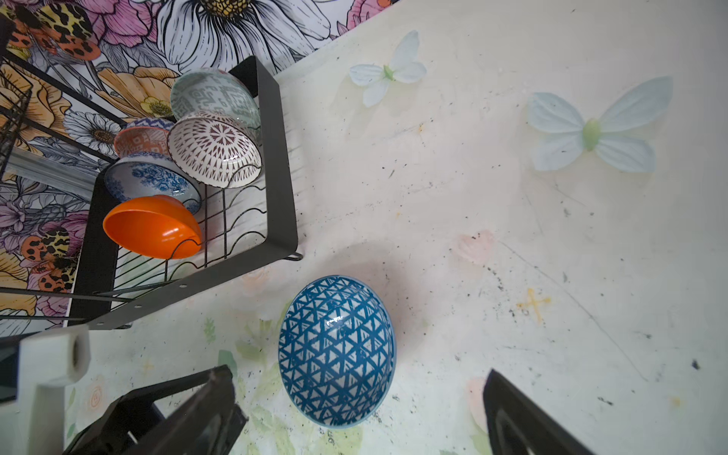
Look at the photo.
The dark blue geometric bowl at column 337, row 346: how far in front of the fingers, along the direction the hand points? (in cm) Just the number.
13.4
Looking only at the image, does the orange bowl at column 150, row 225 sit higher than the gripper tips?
yes
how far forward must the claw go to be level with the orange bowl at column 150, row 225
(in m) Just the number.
0.272
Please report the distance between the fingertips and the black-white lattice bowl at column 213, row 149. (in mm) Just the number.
403
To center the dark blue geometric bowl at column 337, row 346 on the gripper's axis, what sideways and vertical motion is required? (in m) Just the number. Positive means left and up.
[+0.023, -0.132]
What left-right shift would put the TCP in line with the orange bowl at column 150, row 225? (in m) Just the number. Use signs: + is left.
+0.302
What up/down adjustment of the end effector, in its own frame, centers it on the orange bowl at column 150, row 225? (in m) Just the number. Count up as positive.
-0.061
